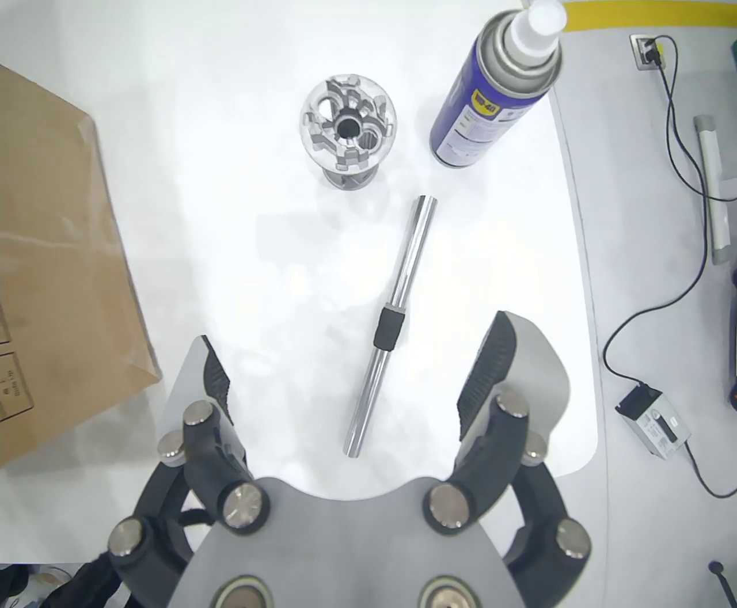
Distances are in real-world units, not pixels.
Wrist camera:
How far from point (x=412, y=327) is point (x=543, y=538)? Reply in plain English. Answer: Straight line: 0.178 metres.
What's the camera's distance to point (x=399, y=284)? Reply in plain English. Answer: Close to 0.225 metres.
What's the spatial distance between point (x=381, y=307) and point (x=555, y=76)? Reply in plain English. Answer: About 0.179 metres apart.
point (x=555, y=76) or point (x=424, y=79) nearer to camera
Reply in plain English. Answer: Point (x=555, y=76).
camera to point (x=381, y=307) distance pls
Reply in plain English. Answer: Looks like 0.237 metres.
Which is closer to where the photo was taken from, point (x=326, y=348) or point (x=543, y=538)? Reply in plain English. Answer: Pretty sure it's point (x=543, y=538).
What's the distance from my viewpoint to point (x=412, y=327)? Reply in plain English. Answer: Estimated at 0.239 metres.
